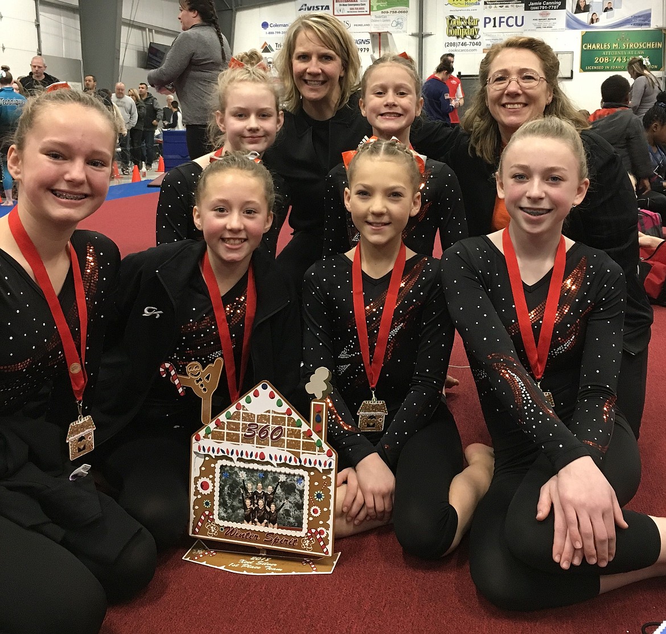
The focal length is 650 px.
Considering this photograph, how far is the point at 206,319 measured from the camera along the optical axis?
5.39ft

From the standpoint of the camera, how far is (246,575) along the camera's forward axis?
4.69 feet

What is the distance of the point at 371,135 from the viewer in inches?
90.7

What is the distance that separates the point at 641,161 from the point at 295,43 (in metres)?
3.47

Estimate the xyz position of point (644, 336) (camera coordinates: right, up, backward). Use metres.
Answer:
(0.89, -0.05, -1.86)

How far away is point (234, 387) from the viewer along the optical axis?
1654 millimetres

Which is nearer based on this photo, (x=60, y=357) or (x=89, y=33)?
(x=60, y=357)

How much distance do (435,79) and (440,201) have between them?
20.7 feet

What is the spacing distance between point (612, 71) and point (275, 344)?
42.2 ft

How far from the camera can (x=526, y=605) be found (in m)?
1.31

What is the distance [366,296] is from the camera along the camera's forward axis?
1.70m

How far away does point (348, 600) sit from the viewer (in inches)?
53.2

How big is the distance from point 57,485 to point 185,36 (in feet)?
10.4

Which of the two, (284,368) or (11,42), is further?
(11,42)

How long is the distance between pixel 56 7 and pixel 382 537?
534 inches

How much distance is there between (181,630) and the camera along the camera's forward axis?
126 centimetres

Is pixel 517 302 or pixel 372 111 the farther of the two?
pixel 372 111

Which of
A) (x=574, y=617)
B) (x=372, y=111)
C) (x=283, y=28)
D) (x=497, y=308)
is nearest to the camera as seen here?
(x=574, y=617)

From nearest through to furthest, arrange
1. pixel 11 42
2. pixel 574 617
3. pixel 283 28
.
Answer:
pixel 574 617
pixel 11 42
pixel 283 28

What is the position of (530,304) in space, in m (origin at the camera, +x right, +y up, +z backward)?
(0.47, 0.03, -1.54)

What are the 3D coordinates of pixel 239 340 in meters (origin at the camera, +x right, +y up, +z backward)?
(-0.24, -0.06, -1.68)

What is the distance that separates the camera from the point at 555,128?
1532mm

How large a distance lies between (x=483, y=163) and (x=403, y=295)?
2.28 ft
